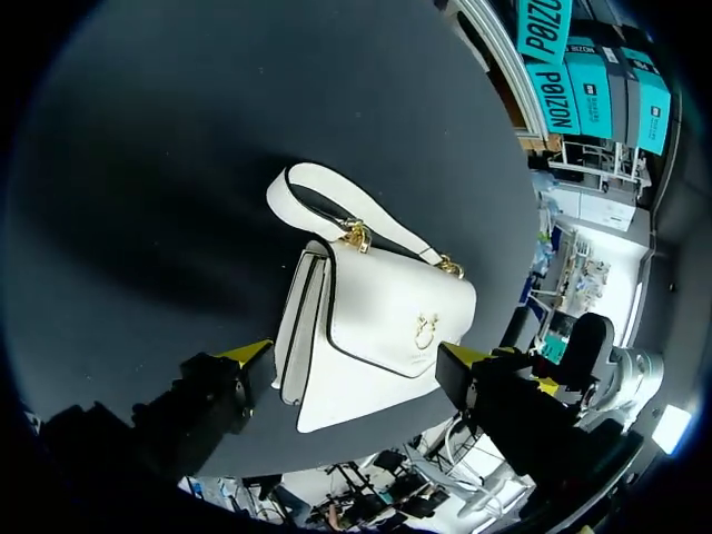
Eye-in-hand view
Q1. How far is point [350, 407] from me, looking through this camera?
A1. 0.153 m.

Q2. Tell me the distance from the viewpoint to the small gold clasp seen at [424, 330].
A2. 0.180 m.

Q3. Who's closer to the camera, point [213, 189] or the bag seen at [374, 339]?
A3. Point [213, 189].

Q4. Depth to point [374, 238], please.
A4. 0.197 m.

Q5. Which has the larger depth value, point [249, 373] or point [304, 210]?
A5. Point [304, 210].

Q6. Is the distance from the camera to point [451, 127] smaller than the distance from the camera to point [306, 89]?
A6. No.

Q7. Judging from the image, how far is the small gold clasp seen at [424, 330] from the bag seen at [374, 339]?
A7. 0.057 m.

